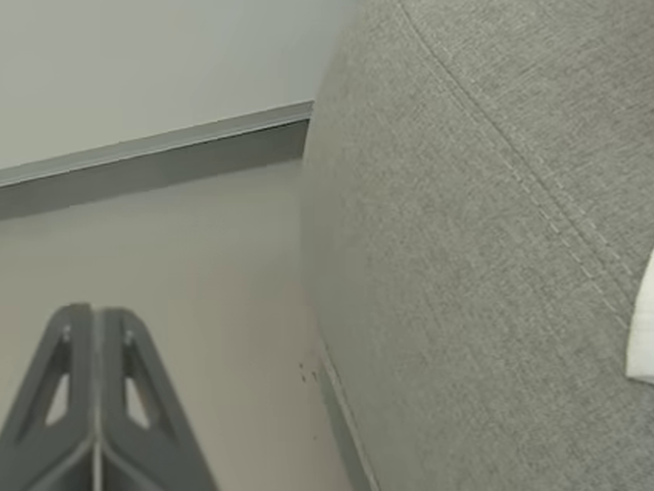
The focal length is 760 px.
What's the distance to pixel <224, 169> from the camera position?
79.4 centimetres.

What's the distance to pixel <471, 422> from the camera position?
27.8 centimetres.

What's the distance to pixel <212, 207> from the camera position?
75.3 centimetres.

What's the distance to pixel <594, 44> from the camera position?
30.3 centimetres.

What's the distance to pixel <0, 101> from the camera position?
64.1 centimetres.

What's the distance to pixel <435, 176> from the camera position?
31.3 centimetres.

